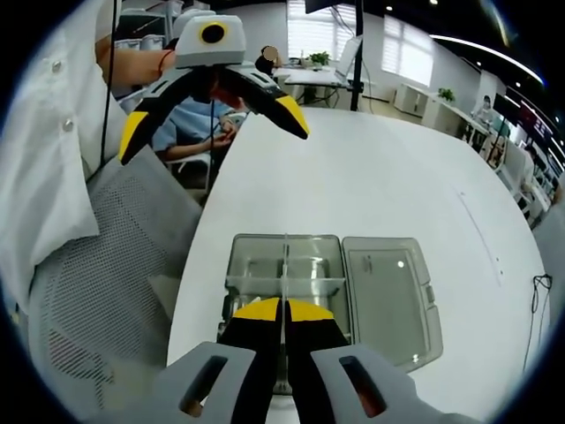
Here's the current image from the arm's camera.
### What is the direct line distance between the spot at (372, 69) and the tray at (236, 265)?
About 518.3 cm.

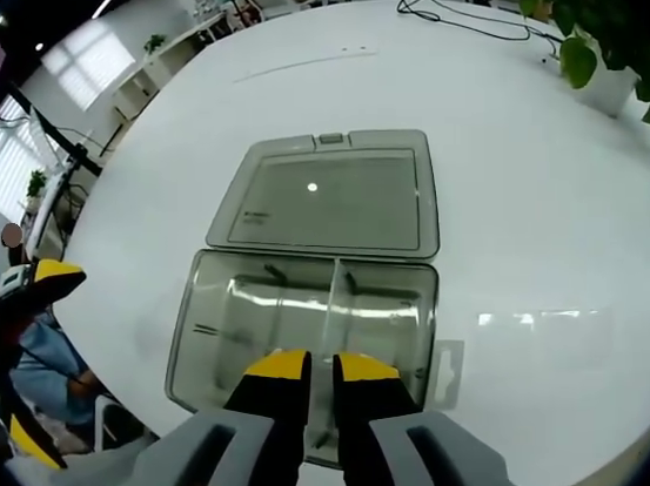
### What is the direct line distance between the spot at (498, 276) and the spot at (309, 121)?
About 24.9 cm.

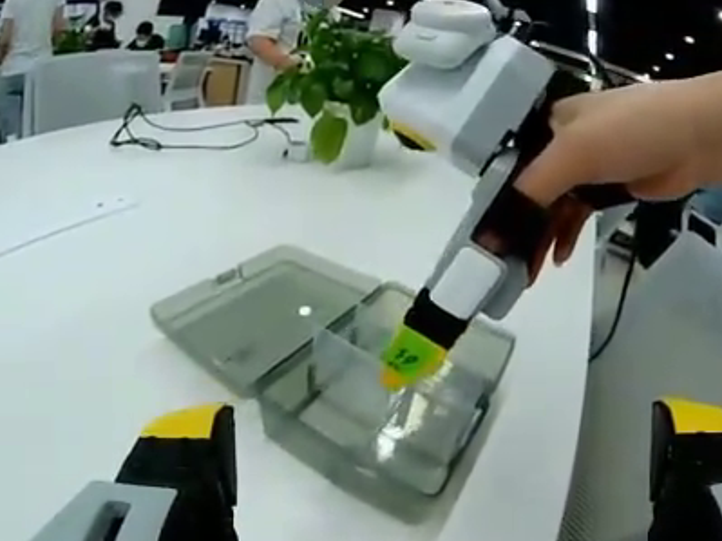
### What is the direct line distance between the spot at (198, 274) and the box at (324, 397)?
About 18.7 cm.

